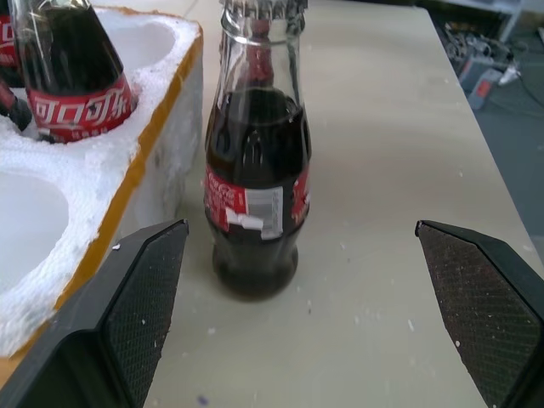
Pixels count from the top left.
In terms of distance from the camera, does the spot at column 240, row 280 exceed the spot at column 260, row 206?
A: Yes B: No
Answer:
A: Yes
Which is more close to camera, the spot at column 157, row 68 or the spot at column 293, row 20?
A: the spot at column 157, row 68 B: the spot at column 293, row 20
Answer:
B: the spot at column 293, row 20
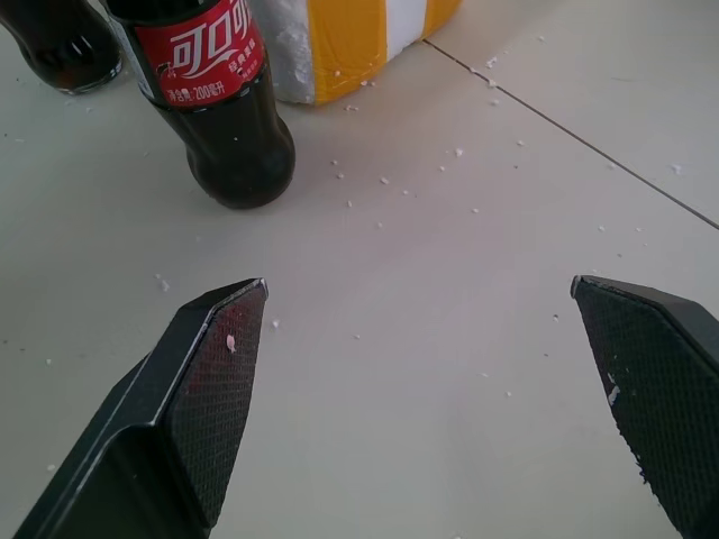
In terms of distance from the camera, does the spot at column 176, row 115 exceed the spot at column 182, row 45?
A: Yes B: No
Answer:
A: Yes
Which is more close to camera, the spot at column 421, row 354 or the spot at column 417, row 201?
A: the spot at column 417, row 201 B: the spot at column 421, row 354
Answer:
B: the spot at column 421, row 354
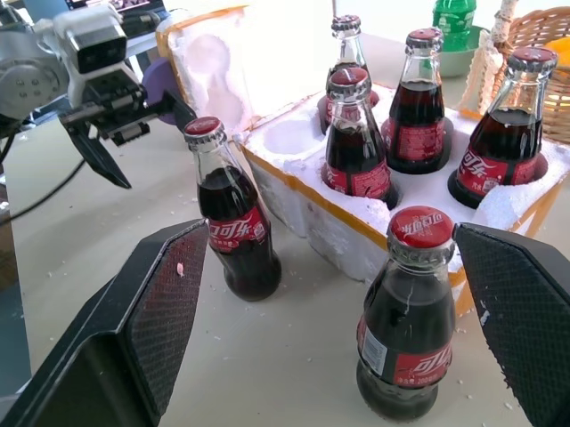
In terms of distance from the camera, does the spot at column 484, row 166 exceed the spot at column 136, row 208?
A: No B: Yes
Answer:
A: No
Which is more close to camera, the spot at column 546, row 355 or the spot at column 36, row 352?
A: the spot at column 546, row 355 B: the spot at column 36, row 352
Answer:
A: the spot at column 546, row 355
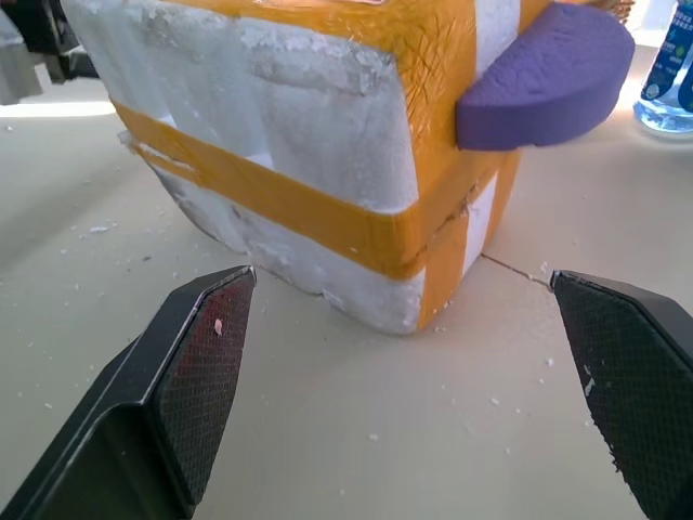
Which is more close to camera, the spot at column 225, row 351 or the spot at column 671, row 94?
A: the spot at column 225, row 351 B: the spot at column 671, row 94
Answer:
A: the spot at column 225, row 351
